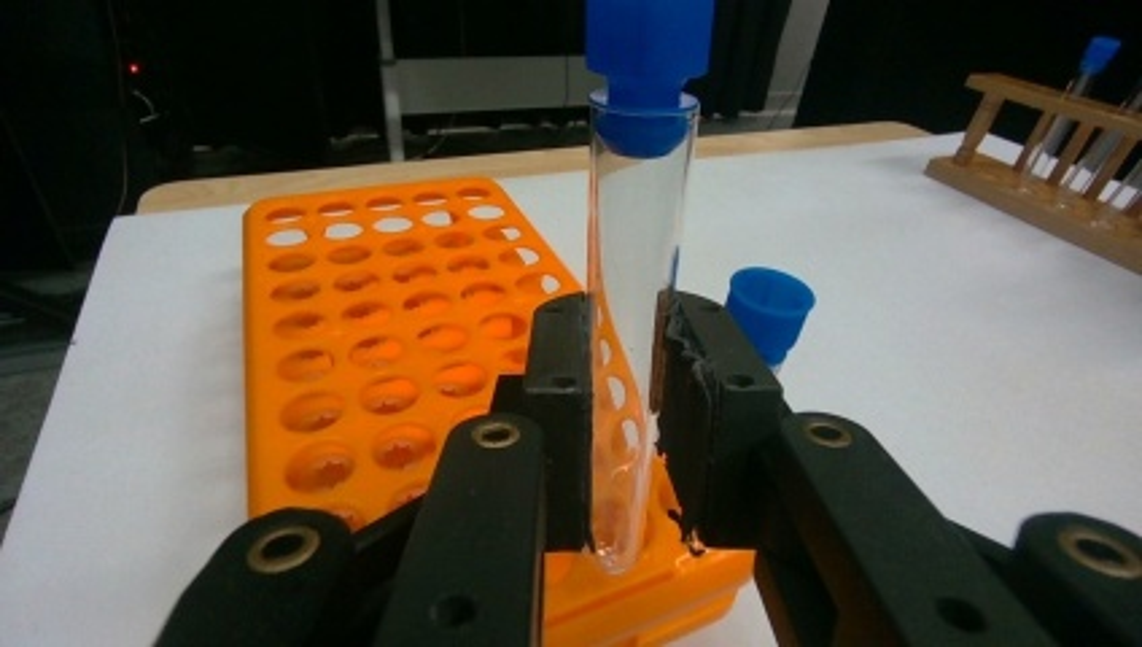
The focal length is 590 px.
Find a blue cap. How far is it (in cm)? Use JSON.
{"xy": [771, 303], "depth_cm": 11.3}
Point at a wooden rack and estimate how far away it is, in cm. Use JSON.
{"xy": [1100, 225], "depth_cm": 42.5}
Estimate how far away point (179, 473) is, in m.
0.210
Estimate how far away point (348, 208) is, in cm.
28.8
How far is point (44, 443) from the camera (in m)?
0.215
